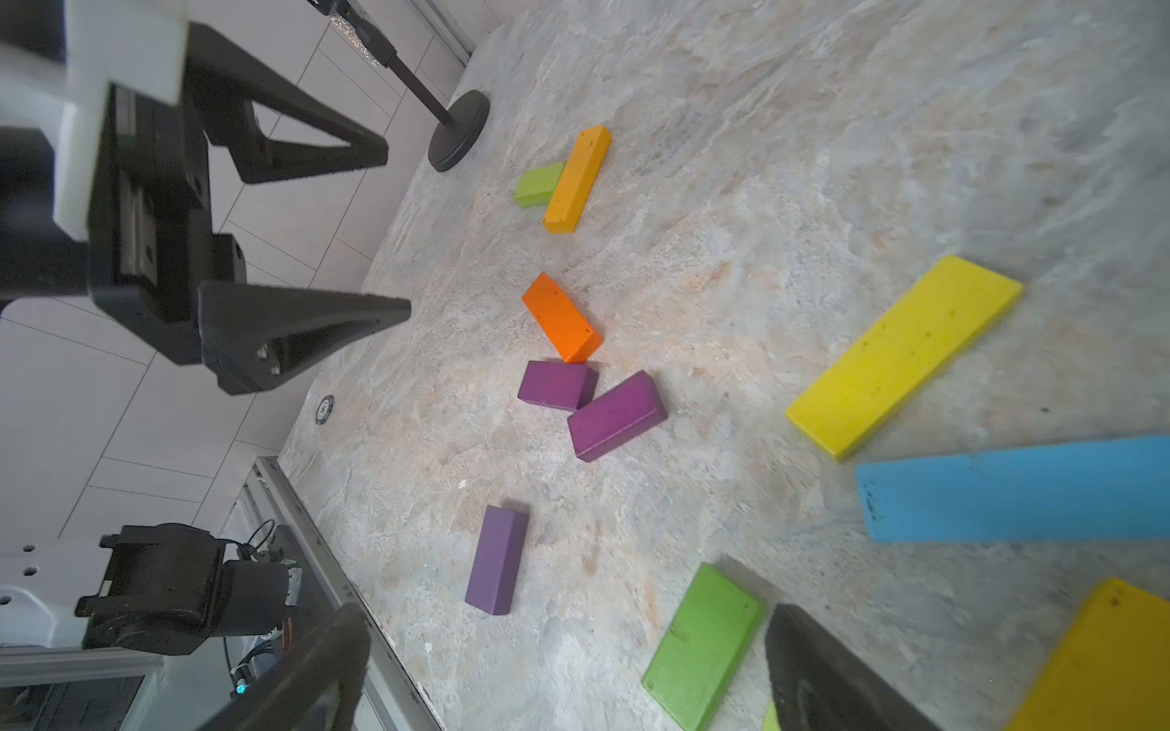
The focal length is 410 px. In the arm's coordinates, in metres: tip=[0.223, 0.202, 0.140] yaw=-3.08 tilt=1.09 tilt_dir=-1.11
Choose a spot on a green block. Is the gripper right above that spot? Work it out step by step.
Green block: at (709, 633)
Going straight down, the gripper lands at: (732, 624)
Error right in the image ~ -0.011 m
Error up in the image ~ -0.003 m
Image right, in the arm's axes = (cos(yaw), sin(yaw)) = (cos(-3.08), sin(-3.08)) = (-0.998, -0.062)
Image up, in the arm's axes = (-sin(yaw), cos(yaw)) = (0.062, -0.998)
Move = error right * image right + error up * image up = -0.011 * (-0.998, -0.062) + (-0.003) * (0.062, -0.998) = (0.011, 0.004) m
New position = tip + move = (0.223, 0.202) + (0.011, 0.004) = (0.234, 0.206) m
Length of the move = sqrt(0.011**2 + 0.004**2) = 0.012 m
Lined up (within 0.02 m)? 0.012 < 0.02, so yes
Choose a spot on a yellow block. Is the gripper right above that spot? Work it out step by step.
Yellow block: at (957, 300)
Going straight down, the gripper lands at: (732, 624)
Error right in the image ~ 0.112 m
Error up in the image ~ 0.110 m
Image right, in the arm's axes = (cos(yaw), sin(yaw)) = (cos(-3.08), sin(-3.08)) = (-0.998, -0.062)
Image up, in the arm's axes = (-sin(yaw), cos(yaw)) = (0.062, -0.998)
Move = error right * image right + error up * image up = 0.112 * (-0.998, -0.062) + 0.110 * (0.062, -0.998) = (-0.105, -0.117) m
New position = tip + move = (0.223, 0.202) + (-0.105, -0.117) = (0.118, 0.085) m
Length of the move = sqrt((-0.105)**2 + (-0.117)**2) = 0.157 m
Lined up (within 0.02 m)? 0.157 >= 0.02, so no
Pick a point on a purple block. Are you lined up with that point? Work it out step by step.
Purple block: at (627, 409)
Going straight down, the gripper lands at: (732, 624)
Error right in the image ~ -0.043 m
Error up in the image ~ 0.108 m
Image right, in the arm's axes = (cos(yaw), sin(yaw)) = (cos(-3.08), sin(-3.08)) = (-0.998, -0.062)
Image up, in the arm's axes = (-sin(yaw), cos(yaw)) = (0.062, -0.998)
Move = error right * image right + error up * image up = -0.043 * (-0.998, -0.062) + 0.108 * (0.062, -0.998) = (0.050, -0.105) m
New position = tip + move = (0.223, 0.202) + (0.050, -0.105) = (0.273, 0.097) m
Length of the move = sqrt(0.050**2 + (-0.105)**2) = 0.116 m
Lined up (within 0.02 m)? 0.116 >= 0.02, so no
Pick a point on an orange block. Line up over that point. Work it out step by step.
Orange block: at (574, 339)
Going straight down, the gripper lands at: (732, 624)
Error right in the image ~ -0.081 m
Error up in the image ~ 0.169 m
Image right, in the arm's axes = (cos(yaw), sin(yaw)) = (cos(-3.08), sin(-3.08)) = (-0.998, -0.062)
Image up, in the arm's axes = (-sin(yaw), cos(yaw)) = (0.062, -0.998)
Move = error right * image right + error up * image up = -0.081 * (-0.998, -0.062) + 0.169 * (0.062, -0.998) = (0.091, -0.164) m
New position = tip + move = (0.223, 0.202) + (0.091, -0.164) = (0.314, 0.038) m
Length of the move = sqrt(0.091**2 + (-0.164)**2) = 0.188 m
Lined up before moving (within 0.02 m)? 0.188 >= 0.02, so no
